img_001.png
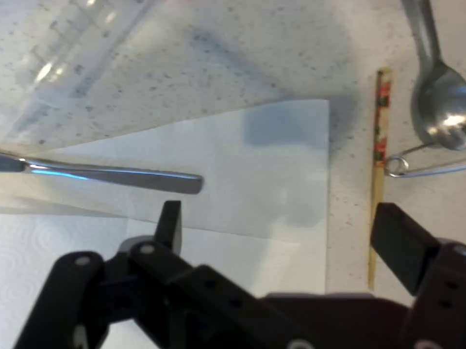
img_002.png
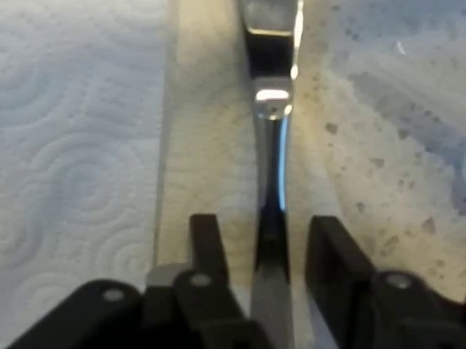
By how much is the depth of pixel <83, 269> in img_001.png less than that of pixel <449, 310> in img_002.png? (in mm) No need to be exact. 29 millimetres
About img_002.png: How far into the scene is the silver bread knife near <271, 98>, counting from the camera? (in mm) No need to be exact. roughly 165 millimetres
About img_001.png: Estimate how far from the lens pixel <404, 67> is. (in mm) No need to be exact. roughly 264 millimetres
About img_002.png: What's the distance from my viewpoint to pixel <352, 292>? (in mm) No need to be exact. roughly 138 millimetres
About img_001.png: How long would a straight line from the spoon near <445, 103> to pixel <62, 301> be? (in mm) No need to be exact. roughly 277 millimetres
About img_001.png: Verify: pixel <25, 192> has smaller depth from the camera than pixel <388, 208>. no
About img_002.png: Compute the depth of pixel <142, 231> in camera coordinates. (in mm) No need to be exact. roughly 164 millimetres
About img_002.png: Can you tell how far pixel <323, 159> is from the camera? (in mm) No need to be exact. roughly 173 millimetres
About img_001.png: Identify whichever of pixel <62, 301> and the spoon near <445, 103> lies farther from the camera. the spoon near <445, 103>
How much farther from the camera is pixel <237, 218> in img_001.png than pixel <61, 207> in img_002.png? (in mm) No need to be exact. 140 millimetres
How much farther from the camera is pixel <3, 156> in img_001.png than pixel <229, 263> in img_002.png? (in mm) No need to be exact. 50 millimetres
